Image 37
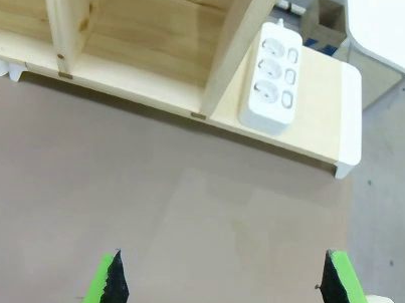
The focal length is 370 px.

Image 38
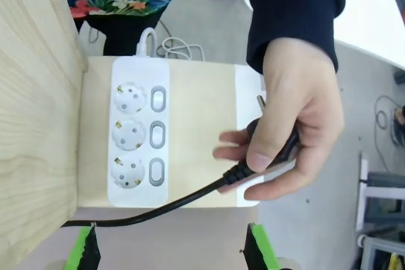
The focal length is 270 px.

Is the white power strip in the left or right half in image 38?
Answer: left
